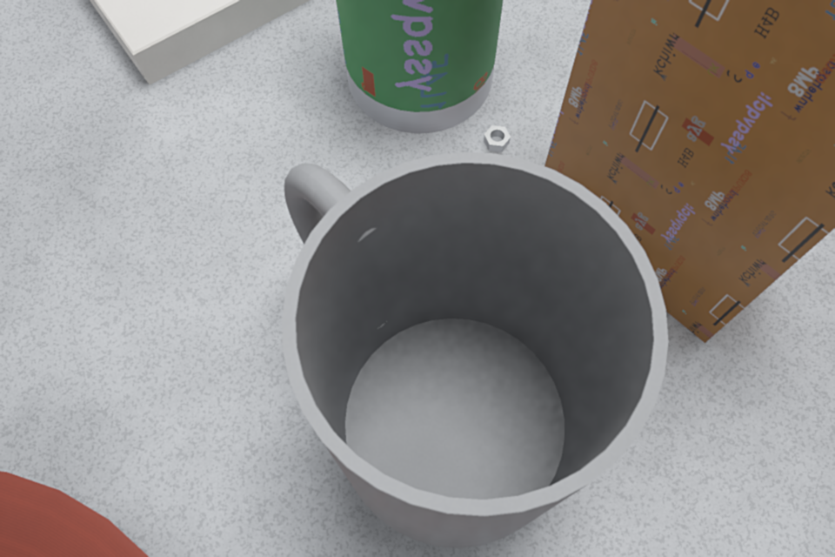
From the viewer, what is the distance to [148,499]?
245mm

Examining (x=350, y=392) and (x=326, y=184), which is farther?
(x=350, y=392)

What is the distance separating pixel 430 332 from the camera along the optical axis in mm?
265

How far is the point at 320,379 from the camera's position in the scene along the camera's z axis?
19.0 centimetres

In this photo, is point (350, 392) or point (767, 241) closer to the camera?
point (767, 241)

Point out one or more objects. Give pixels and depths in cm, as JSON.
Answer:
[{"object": "nut", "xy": [499, 133], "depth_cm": 30.2}]

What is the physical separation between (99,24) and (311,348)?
240 millimetres

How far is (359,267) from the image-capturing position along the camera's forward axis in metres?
0.20

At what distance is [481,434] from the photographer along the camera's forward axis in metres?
0.25

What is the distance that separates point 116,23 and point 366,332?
0.18 meters

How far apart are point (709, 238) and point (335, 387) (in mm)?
126

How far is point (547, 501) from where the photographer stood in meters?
0.14

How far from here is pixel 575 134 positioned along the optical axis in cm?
23.7

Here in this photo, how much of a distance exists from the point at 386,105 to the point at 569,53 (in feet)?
0.30

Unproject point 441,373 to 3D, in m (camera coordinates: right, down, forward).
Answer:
(0.009, 0.035, 0.258)

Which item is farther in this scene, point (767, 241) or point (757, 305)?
point (757, 305)

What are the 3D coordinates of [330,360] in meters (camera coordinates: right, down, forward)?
(-0.026, 0.024, 0.207)

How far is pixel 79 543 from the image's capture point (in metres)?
0.23
